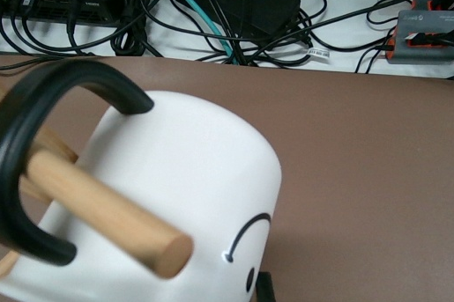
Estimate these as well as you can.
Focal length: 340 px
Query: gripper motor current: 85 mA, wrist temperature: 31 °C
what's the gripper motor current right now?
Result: the gripper motor current is 85 mA.
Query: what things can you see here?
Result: a white mug, wooden pegs, a tangle of cables, a brown surface
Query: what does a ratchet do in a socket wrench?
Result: it lets the handle swing back freely while only turning the fastener in one direction.
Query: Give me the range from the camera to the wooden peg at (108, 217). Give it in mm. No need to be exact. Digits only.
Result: 79
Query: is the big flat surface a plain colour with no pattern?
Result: yes, it's plain
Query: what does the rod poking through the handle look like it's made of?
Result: wood
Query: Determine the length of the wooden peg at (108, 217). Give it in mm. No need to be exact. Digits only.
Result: 44
